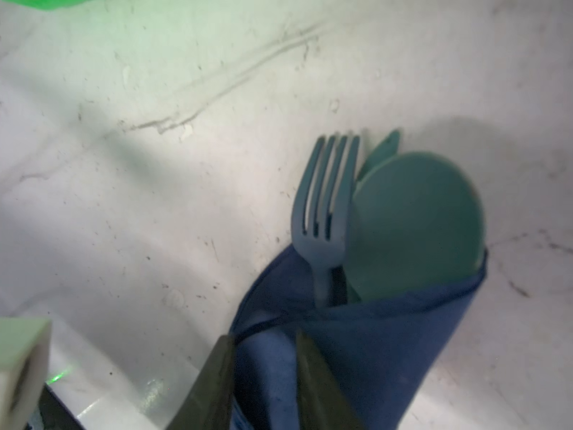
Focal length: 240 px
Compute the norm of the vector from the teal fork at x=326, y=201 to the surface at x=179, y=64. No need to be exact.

It's about 10 centimetres.

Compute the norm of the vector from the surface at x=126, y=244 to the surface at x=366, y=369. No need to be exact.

It's about 15 centimetres.

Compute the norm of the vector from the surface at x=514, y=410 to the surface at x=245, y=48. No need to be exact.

It's about 17 centimetres.

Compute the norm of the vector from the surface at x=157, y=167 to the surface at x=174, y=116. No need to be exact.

It's about 3 centimetres.

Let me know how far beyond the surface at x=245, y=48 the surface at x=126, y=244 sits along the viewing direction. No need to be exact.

It's 5 centimetres deeper.

